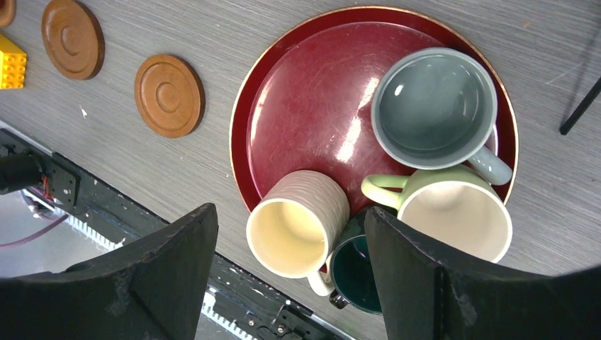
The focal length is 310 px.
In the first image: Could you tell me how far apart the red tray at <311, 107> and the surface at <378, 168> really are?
approximately 4 inches
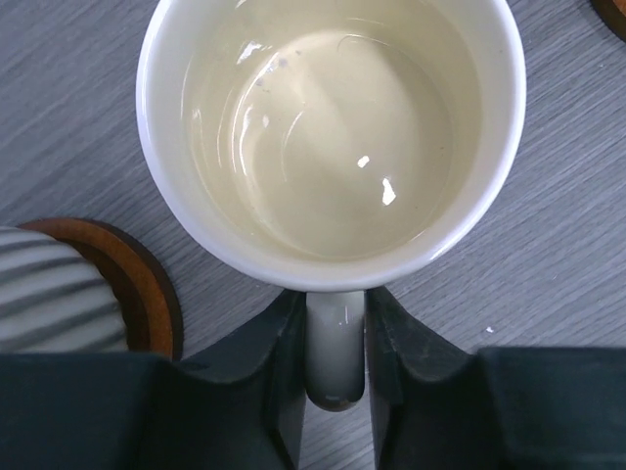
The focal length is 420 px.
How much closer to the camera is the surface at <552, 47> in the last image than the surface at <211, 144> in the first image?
10 inches
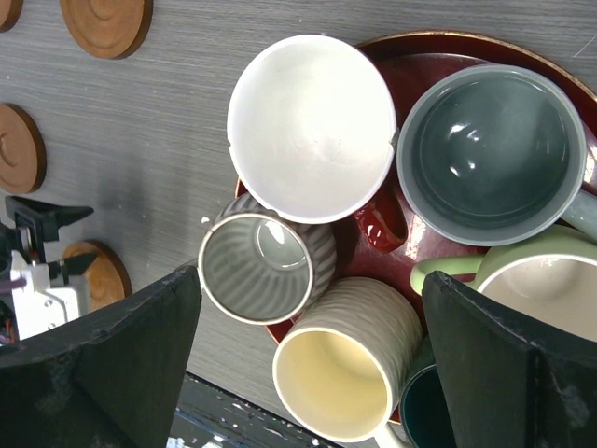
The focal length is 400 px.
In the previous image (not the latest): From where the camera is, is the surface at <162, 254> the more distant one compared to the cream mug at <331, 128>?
yes
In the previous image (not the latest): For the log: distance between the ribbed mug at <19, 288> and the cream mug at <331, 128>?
approximately 4 inches
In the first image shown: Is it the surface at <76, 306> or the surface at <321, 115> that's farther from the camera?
the surface at <321, 115>
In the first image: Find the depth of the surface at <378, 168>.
approximately 14 inches
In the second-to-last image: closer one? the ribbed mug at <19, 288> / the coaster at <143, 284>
the ribbed mug
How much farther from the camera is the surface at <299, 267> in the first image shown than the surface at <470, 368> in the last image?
9 inches
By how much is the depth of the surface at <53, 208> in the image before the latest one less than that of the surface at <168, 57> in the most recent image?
6 inches
